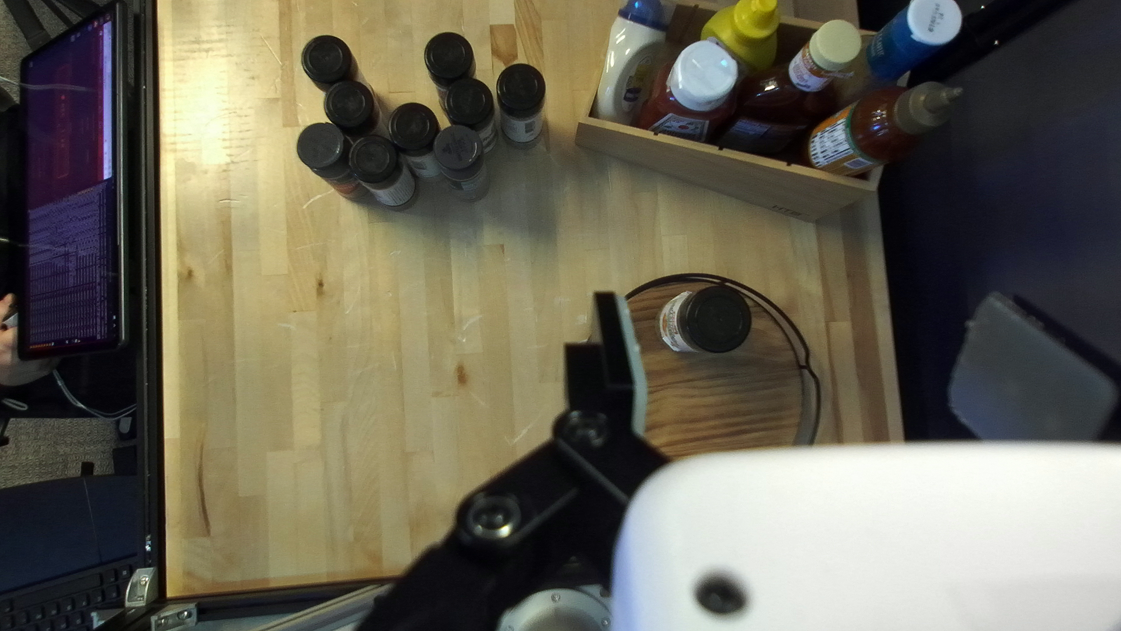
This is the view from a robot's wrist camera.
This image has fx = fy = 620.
The estimated width of the grey-lidded jar at (457, 141) is 39 mm.
The grey-lidded jar at (457, 141) lies at roughly 542 mm from the camera.
A gripper closing on the black-capped jar at (414, 125) needs an opening of about 38 mm.
The distance between the lens and the black-capped jar at (414, 125) is 546 mm.
Of the pair the box and the keyboard, the one farther out is the keyboard.
